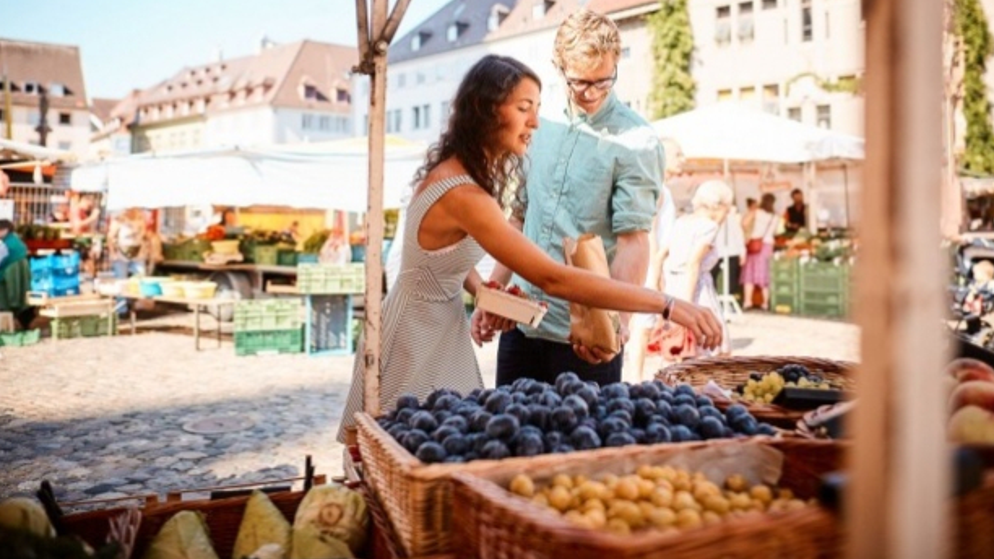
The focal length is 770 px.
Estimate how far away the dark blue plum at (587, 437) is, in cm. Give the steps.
Endpoints: (569, 438), (600, 438)
Real size ≈ 7.3 cm
Size in the image = 600 - 569 = 31 px
Depth = focal length · real size / size in the image = 770 · 7.3 / 31 = 181.3 cm
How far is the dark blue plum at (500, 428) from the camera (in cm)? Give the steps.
Endpoints: (485, 426), (519, 426)
Real size ≈ 8.0 cm
Size in the image = 519 - 485 = 34 px
Depth = focal length · real size / size in the image = 770 · 8.0 / 34 = 181.2 cm
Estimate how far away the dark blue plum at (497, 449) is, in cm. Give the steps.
Endpoints: (479, 452), (509, 449)
Real size ≈ 6.7 cm
Size in the image = √((509 - 479)² + (452 - 449)²) = 30 px
Depth = focal length · real size / size in the image = 770 · 6.7 / 30 = 172.0 cm
